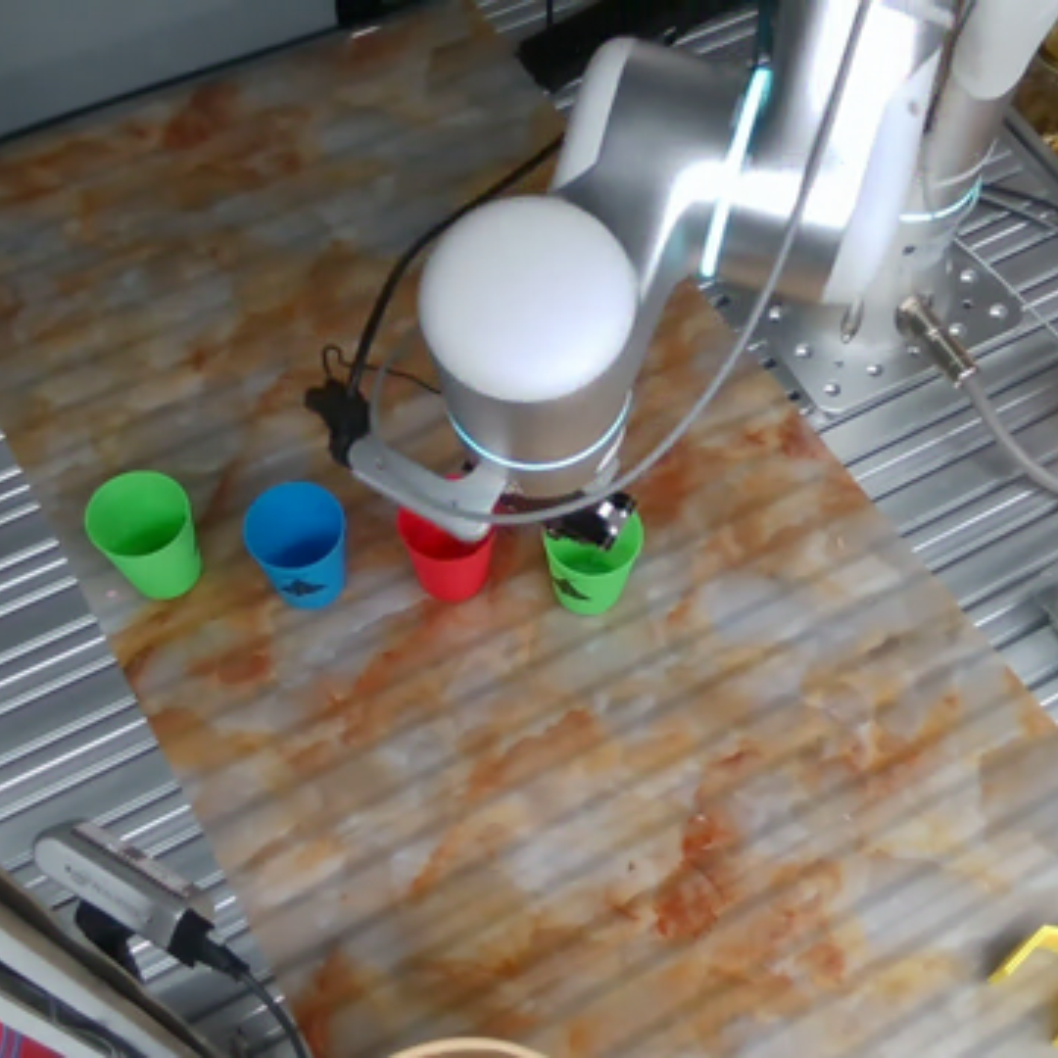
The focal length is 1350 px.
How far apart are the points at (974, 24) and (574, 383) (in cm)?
49.9
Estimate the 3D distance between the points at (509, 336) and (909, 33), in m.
0.23
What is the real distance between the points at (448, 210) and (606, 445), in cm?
19.2
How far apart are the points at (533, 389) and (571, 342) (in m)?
0.03
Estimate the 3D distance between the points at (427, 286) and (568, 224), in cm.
6.3
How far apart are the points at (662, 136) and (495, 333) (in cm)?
14.0
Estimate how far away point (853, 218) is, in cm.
62.2
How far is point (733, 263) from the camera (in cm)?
65.2
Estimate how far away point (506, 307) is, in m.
0.55
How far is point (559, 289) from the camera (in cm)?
55.1
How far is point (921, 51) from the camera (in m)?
0.61
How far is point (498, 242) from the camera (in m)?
0.56
